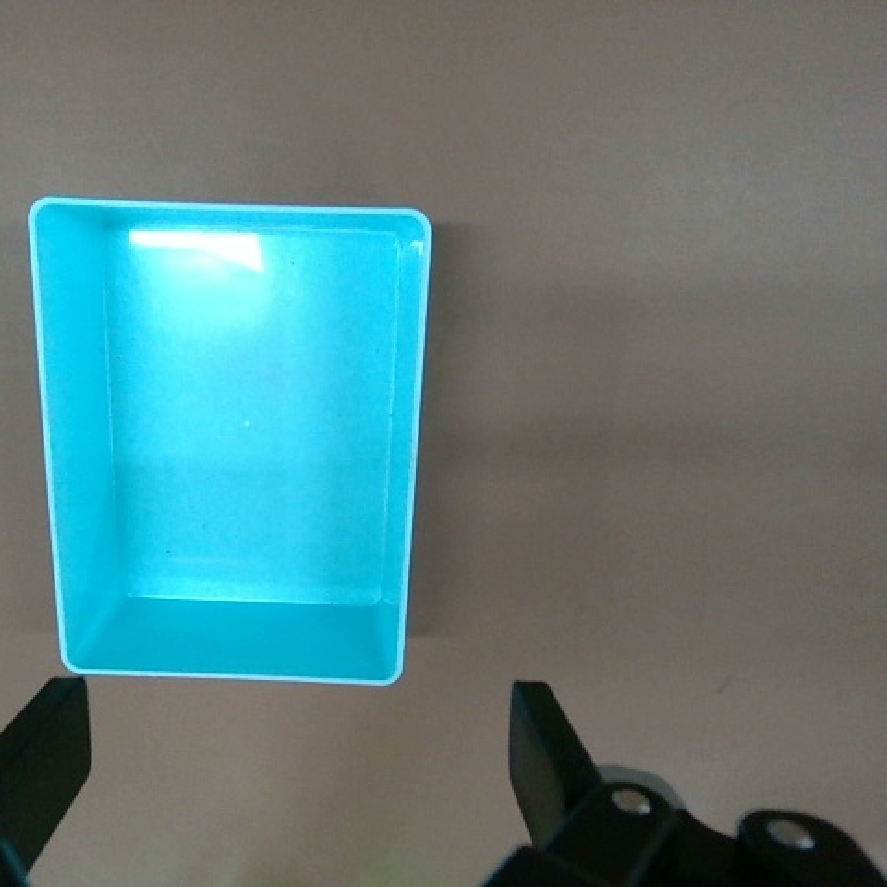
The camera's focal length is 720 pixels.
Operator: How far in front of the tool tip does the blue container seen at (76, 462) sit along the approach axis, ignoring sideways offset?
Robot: 34.4 cm
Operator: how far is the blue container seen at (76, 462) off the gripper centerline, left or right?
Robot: left 17.9 cm
